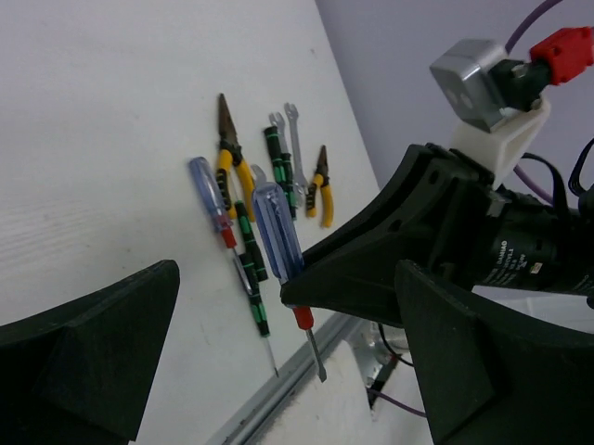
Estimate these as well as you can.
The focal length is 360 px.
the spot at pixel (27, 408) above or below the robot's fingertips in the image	below
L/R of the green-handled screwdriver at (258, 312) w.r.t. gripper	left
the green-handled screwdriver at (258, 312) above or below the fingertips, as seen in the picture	below
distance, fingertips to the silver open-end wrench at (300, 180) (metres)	0.407
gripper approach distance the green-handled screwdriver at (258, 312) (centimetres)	10.0
